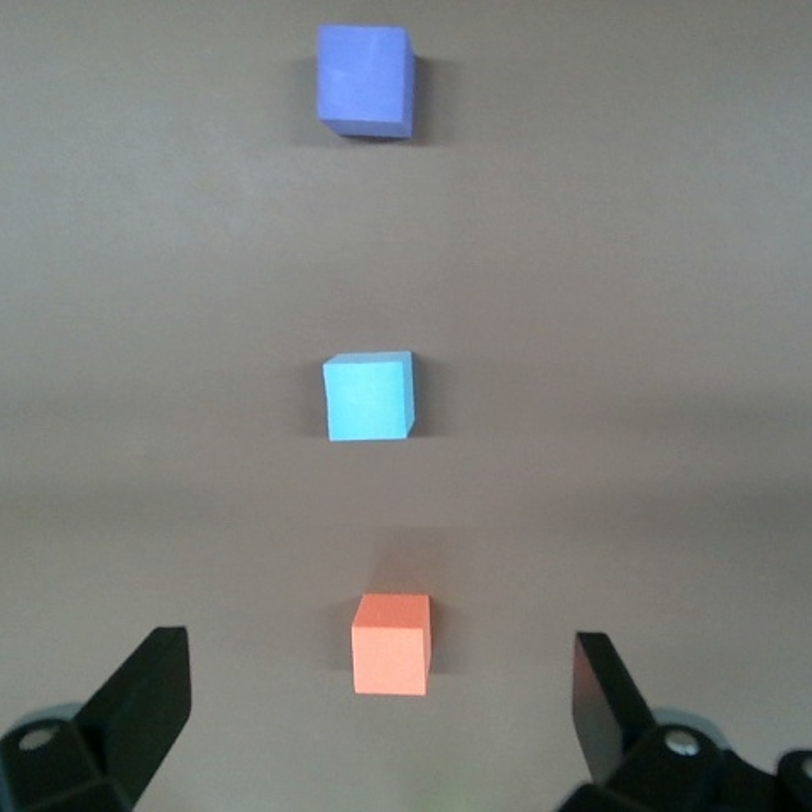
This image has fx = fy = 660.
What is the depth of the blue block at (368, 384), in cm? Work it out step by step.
Actual size ≈ 6.4 cm
Edge pixels: (367, 354), (370, 439)
Size in pixels = sqrt((370 - 367)^2 + (439 - 354)^2) = 85 px
Depth = focal length * actual size / size in pixels = 660 * 6.4 / 85 = 49.7 cm
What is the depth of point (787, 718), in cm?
59.5
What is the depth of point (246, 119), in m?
0.514
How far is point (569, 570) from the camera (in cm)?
57.8
